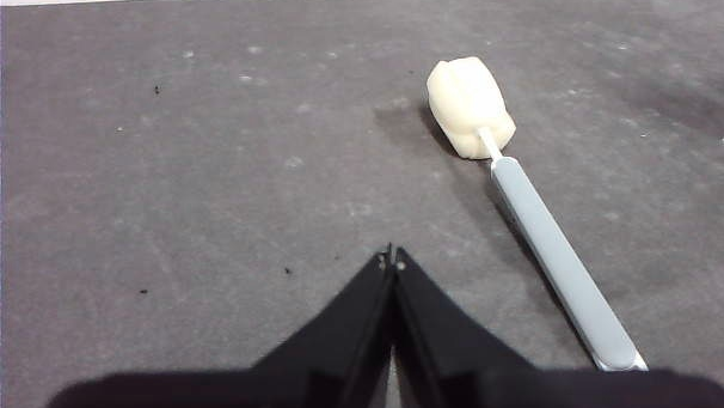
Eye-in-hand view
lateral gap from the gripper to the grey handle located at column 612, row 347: 0.103 meters right.
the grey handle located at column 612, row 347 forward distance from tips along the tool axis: 0.093 meters.
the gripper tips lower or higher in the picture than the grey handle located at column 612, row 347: Higher.
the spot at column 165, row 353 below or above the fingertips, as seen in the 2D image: Below.
